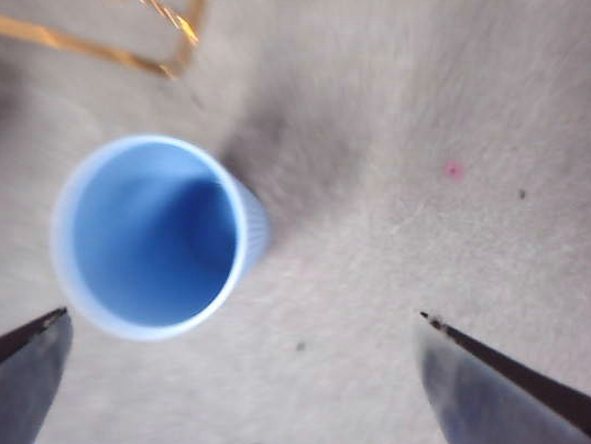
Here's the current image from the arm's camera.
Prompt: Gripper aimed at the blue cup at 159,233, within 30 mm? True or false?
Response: false

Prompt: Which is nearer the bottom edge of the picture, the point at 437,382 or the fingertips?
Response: the point at 437,382

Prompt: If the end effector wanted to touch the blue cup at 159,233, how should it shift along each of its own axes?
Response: left 51 mm, down 30 mm and forward 137 mm

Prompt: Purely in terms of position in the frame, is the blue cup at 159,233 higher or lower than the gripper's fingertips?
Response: higher

